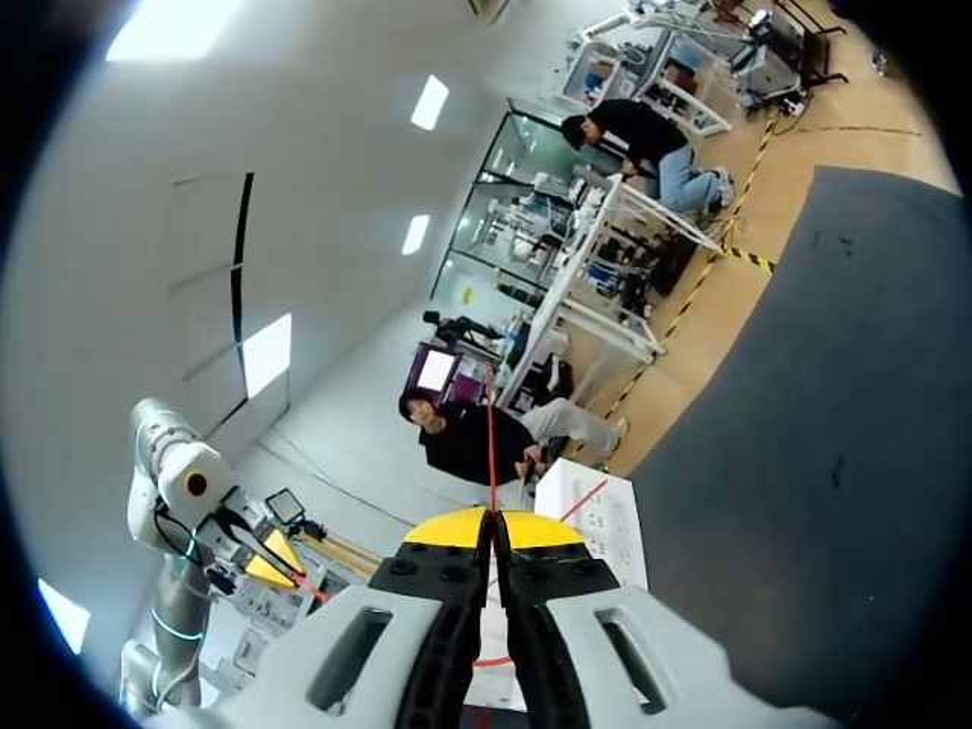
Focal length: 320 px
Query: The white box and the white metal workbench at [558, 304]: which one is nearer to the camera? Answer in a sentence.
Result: The white box is nearer the lens.
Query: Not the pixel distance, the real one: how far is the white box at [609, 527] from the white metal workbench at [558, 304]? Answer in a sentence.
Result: That's roughly 152.8 centimeters.
